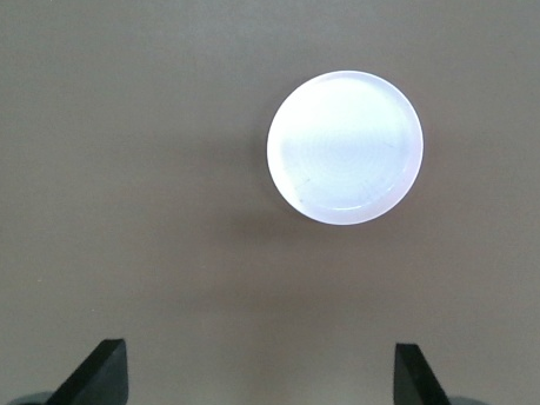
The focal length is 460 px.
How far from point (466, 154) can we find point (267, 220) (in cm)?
26.0

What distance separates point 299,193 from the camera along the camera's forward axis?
0.560m

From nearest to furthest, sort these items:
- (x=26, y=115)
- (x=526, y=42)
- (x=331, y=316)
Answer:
(x=526, y=42), (x=26, y=115), (x=331, y=316)

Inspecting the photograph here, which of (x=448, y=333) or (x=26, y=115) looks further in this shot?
(x=448, y=333)

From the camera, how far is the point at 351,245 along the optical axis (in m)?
0.587

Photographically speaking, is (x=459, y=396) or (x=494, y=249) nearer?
(x=494, y=249)

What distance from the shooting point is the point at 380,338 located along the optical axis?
62.3 cm

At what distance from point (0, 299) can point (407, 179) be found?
1.816 feet

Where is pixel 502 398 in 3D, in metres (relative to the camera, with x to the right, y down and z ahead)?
(0.336, 0.283, 0.644)

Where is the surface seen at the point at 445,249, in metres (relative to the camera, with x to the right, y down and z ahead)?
(0.228, 0.061, 0.583)

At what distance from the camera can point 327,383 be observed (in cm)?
64.6

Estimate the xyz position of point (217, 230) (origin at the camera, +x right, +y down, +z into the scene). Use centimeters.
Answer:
(-6.7, 3.5, 58.6)

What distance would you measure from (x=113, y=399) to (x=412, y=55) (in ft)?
1.602

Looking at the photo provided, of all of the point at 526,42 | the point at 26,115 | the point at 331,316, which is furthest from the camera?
the point at 331,316

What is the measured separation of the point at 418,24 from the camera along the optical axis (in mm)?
506

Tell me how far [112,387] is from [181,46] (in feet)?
1.481

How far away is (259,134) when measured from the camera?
550 mm

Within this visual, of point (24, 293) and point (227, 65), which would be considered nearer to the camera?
point (227, 65)

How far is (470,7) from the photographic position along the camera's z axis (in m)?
0.499

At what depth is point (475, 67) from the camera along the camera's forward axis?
1.698 feet

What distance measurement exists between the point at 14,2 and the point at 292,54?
31.8cm

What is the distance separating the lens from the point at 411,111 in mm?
518

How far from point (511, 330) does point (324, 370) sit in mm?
264
